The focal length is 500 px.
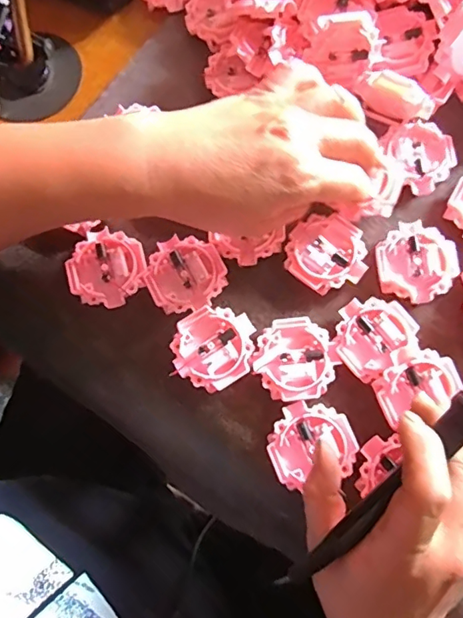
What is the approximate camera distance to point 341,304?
33.7 centimetres

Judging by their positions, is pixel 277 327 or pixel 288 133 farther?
pixel 277 327

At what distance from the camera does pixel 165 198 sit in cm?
27.4

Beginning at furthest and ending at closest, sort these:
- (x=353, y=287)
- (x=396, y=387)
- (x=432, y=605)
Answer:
(x=353, y=287) → (x=396, y=387) → (x=432, y=605)

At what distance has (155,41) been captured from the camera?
15.81 inches

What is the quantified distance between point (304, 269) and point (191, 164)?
110 millimetres

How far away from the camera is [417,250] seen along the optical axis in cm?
33.1

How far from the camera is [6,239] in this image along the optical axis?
0.30 meters

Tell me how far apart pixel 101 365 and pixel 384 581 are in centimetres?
22.5

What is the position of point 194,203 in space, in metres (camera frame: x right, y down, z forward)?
(-0.020, -0.058, 0.278)

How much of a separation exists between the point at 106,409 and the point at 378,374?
204 millimetres

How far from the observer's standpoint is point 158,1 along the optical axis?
1.335 ft

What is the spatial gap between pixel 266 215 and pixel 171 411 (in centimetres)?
15.1

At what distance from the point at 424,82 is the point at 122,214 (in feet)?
0.81

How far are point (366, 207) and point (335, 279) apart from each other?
2.08 inches

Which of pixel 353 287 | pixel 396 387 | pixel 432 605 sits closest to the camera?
pixel 432 605

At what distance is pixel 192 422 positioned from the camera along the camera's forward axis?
0.34 m

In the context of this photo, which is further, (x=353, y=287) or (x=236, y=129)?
(x=353, y=287)

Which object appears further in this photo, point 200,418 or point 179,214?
point 200,418

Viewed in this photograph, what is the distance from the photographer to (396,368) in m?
0.31

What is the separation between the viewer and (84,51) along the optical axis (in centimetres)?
41.3

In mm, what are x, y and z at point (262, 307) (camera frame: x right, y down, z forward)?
(22, -1, 345)

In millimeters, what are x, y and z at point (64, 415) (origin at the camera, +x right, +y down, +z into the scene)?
(-177, 113, 540)
